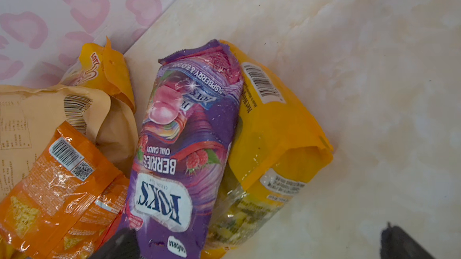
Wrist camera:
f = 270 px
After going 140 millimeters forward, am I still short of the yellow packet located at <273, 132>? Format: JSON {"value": false}
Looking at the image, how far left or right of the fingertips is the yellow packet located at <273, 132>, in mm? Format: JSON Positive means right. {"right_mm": 14}
